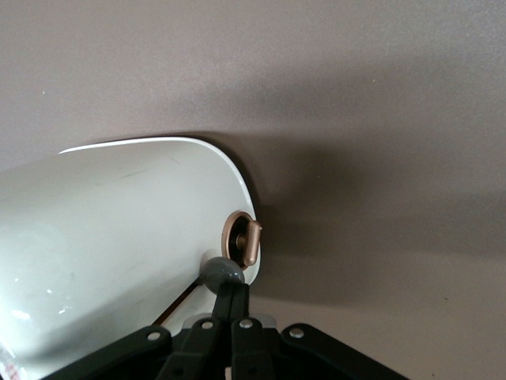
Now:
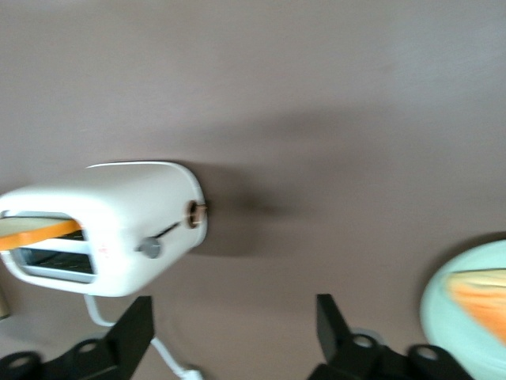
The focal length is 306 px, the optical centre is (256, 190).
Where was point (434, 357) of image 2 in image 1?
on the gripper
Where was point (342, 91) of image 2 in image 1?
out of view
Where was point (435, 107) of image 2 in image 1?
out of view
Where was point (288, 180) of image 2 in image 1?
[453, 159]
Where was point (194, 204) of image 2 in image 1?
[240, 221]
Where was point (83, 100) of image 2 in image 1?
[32, 39]
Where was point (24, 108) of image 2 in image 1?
out of view
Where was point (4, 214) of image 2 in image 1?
out of view
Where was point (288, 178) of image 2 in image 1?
[456, 154]
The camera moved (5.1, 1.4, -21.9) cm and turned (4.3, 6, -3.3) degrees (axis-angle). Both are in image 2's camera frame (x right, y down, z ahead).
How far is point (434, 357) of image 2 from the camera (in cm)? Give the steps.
Match in image 1: it moves with the camera, so can't triangulate
Estimated depth ≈ 8.9 cm
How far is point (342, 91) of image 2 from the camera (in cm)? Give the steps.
Match in image 1: out of view, so can't triangulate
Estimated depth ≈ 34.6 cm
